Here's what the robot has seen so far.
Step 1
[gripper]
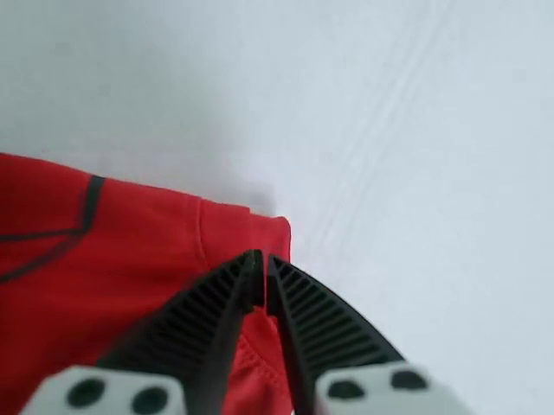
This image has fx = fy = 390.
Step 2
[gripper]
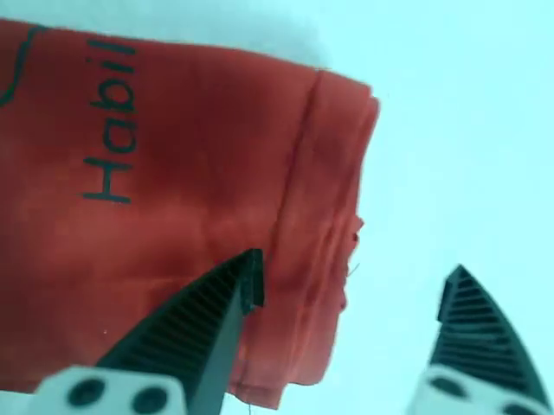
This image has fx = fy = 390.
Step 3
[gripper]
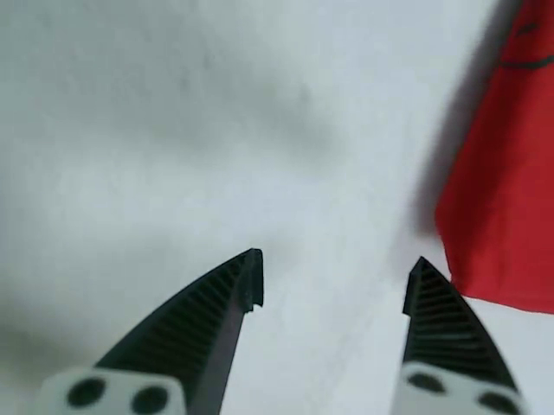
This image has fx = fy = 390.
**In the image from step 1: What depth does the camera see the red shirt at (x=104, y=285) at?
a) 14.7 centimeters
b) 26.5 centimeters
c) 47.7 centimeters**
a) 14.7 centimeters

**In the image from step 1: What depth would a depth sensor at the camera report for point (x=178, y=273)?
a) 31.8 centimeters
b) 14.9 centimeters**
b) 14.9 centimeters

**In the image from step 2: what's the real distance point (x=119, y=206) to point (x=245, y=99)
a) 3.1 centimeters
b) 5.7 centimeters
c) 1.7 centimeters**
b) 5.7 centimeters

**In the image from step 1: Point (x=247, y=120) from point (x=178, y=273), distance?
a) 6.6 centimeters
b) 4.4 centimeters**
a) 6.6 centimeters

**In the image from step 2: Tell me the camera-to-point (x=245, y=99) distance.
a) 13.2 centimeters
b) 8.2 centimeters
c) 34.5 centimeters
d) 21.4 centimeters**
a) 13.2 centimeters

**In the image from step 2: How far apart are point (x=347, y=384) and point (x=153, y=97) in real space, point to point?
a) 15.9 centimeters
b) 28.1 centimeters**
a) 15.9 centimeters

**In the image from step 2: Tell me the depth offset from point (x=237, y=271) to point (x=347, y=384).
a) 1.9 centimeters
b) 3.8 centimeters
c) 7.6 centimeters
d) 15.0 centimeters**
c) 7.6 centimeters

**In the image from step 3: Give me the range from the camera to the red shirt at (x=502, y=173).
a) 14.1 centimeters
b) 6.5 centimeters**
a) 14.1 centimeters

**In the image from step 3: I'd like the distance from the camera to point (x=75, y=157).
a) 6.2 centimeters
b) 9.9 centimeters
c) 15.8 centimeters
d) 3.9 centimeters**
c) 15.8 centimeters

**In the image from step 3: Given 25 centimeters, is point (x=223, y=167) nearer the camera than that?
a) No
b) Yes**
b) Yes

